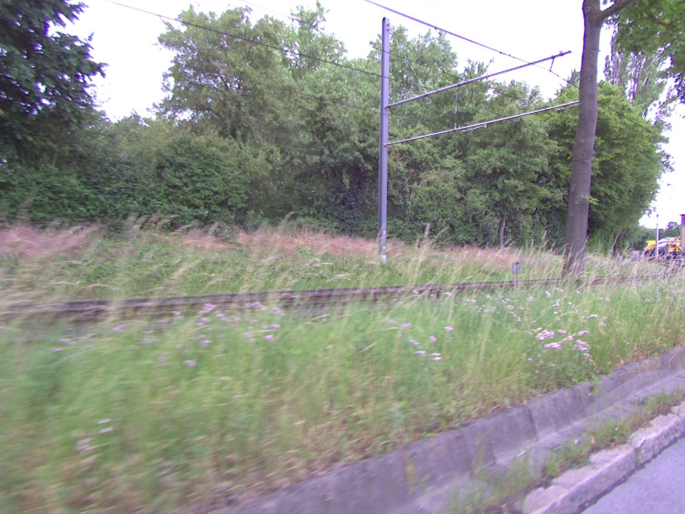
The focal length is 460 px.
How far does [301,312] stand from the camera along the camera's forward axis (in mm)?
11139

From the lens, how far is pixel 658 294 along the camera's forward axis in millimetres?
6524

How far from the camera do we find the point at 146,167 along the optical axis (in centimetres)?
1674

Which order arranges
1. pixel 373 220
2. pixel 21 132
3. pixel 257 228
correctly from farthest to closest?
1. pixel 373 220
2. pixel 257 228
3. pixel 21 132

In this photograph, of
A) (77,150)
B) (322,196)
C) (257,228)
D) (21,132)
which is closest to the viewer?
(21,132)

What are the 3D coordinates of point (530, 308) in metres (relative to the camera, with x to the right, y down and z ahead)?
(1.82, 0.48, 4.40)

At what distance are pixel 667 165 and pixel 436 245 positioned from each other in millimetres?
46355

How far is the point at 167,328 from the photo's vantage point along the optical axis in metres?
8.41

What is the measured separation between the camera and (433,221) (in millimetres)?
25157

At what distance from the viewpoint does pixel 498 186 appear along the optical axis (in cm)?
3259

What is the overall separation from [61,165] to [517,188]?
75.9 feet

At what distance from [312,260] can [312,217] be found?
560 cm

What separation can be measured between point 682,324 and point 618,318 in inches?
47.0

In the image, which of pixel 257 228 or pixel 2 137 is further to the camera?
pixel 257 228

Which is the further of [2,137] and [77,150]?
[77,150]

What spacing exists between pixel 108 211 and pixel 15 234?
2559 mm

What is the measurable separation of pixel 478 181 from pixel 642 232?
143 feet

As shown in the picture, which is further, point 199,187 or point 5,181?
point 199,187

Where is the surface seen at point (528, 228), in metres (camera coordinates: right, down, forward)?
(12.69, -1.87, 31.03)

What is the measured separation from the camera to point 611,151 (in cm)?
3215

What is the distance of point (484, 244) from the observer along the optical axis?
92.2 ft

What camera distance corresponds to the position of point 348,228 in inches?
892

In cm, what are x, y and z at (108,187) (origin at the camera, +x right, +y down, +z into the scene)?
(-751, -215, 1537)
